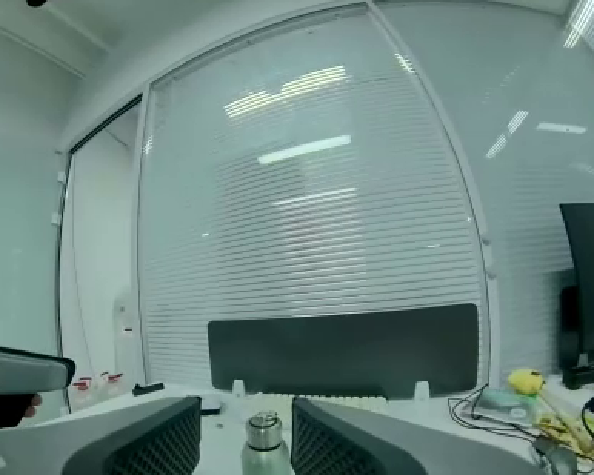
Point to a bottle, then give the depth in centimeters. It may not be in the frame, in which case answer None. (265,463), 21 cm
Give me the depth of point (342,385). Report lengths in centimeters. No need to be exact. 56 cm.
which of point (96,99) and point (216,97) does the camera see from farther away Point (96,99).
